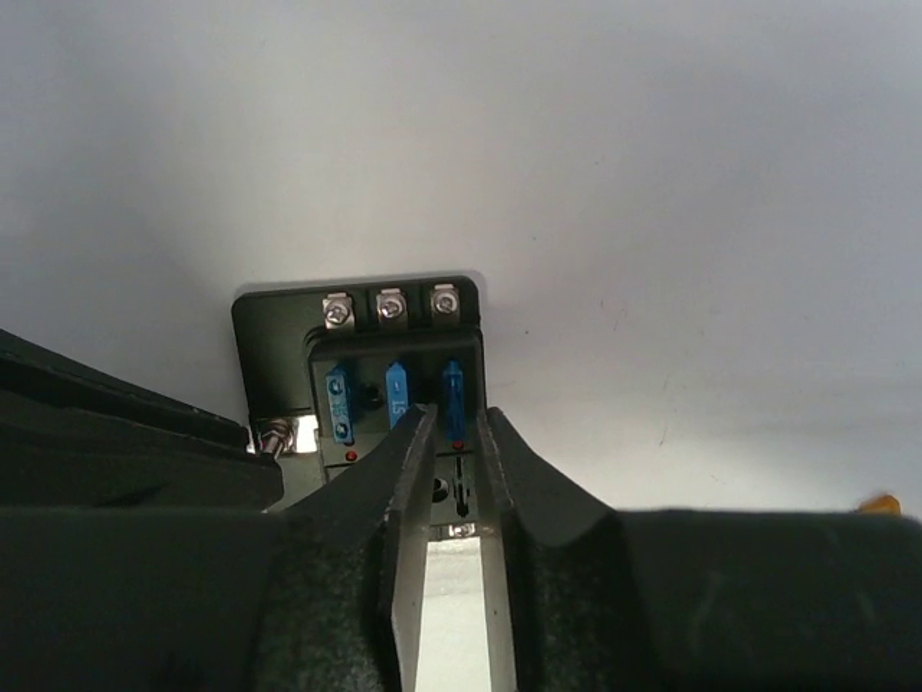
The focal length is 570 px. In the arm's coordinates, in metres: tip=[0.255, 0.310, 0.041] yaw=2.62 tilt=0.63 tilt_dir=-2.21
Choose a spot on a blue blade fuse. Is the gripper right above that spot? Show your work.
Blue blade fuse: pixel (453, 378)
Spot straight below the gripper: (442, 407)
Offset right in the picture ≈ 0.003 m
Offset up in the picture ≈ 0.009 m
Picture right, in the arm's axes = (cos(yaw), sin(yaw)) = (cos(2.62), sin(2.62)) = (-0.867, 0.498)
Picture up, in the arm's axes = (-sin(yaw), cos(yaw)) = (-0.498, -0.867)
Move = offset right × picture right + offset up × picture up = 0.003 × (-0.867, 0.498) + 0.009 × (-0.498, -0.867) = (-0.007, -0.006) m
Goal = tip + move = (0.255, 0.310) + (-0.007, -0.006) = (0.248, 0.304) m
Distance to move = √((-0.007)² + (-0.006)²) = 0.009 m
Lined up (within 0.02 m)? 0.009 < 0.02, so yes
